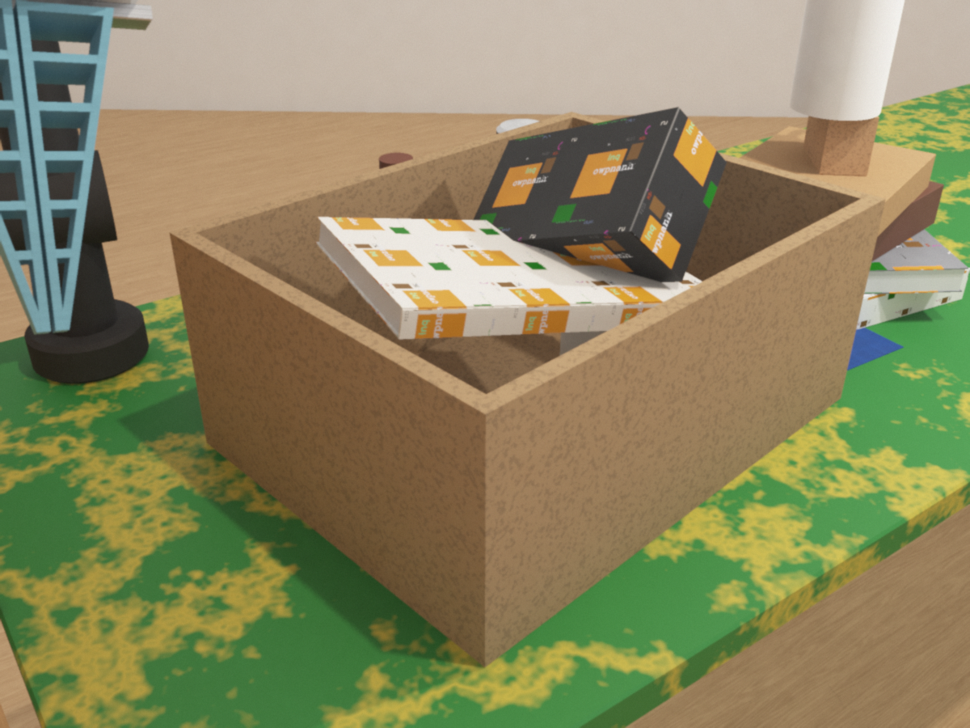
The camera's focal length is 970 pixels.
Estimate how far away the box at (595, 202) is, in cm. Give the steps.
True span: about 10.2 cm
Opposite edges: (580, 258), (620, 118)
Span in the image = sqrt((620 - 580)^2 + (258 - 118)^2) = 146 px
Distance = focal length * true span / span in the image = 970 * 10.2 / 146 = 67.8 cm
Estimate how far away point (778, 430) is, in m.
0.714
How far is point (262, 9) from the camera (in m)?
4.134
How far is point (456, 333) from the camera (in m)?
0.562
